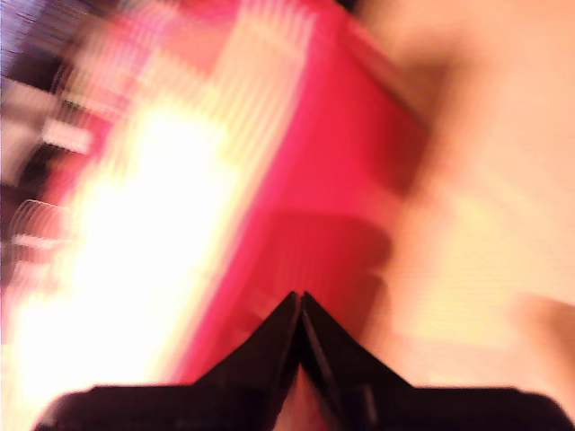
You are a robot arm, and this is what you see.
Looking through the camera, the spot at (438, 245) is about 0.25 m away.
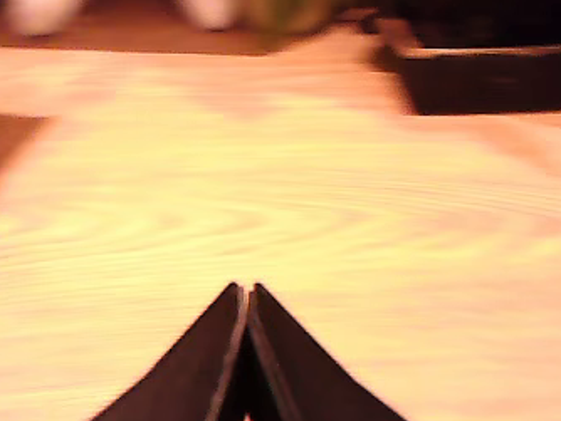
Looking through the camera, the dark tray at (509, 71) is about 0.43 m away.
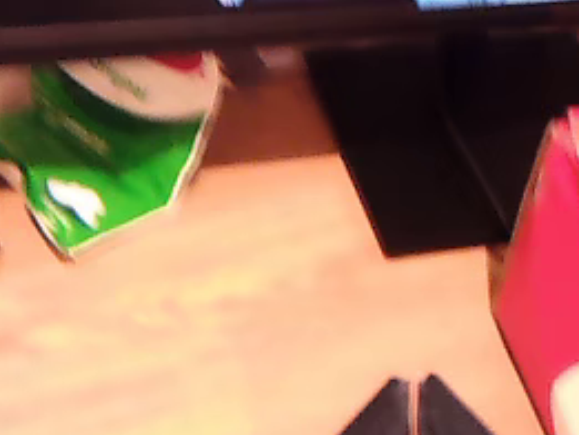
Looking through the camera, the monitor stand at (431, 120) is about 0.59 m away.
